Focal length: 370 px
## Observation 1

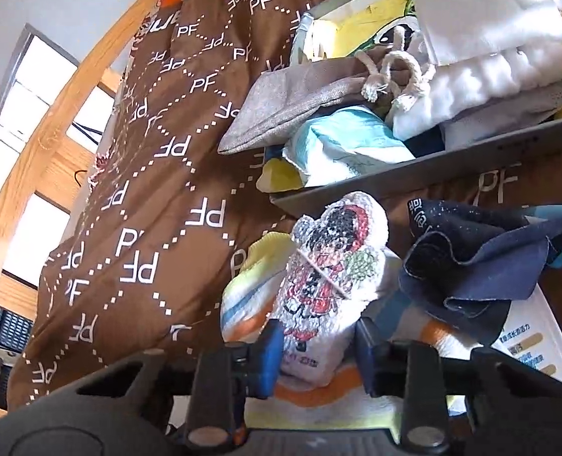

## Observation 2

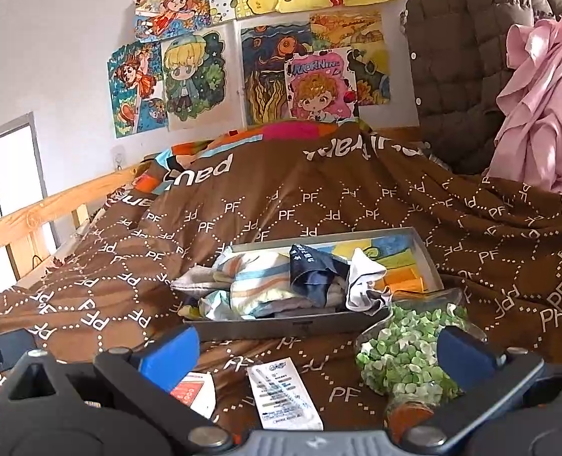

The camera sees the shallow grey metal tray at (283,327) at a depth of 0.472 metres.
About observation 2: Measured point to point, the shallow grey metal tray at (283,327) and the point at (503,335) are 0.273 metres apart.
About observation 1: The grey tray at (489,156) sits 0.180 metres from the camera.
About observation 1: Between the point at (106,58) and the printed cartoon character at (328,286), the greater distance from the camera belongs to the point at (106,58).
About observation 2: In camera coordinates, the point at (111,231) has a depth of 0.793 metres.
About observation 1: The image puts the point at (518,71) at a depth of 0.158 metres.
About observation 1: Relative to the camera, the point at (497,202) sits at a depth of 0.186 metres.
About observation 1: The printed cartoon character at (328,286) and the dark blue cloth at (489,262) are 0.068 metres apart.
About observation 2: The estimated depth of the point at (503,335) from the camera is 0.353 metres.
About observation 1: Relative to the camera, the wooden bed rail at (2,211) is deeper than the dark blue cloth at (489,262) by 0.321 metres.
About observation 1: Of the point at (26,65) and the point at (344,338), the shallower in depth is the point at (344,338).
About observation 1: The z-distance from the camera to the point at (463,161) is 0.188 metres.
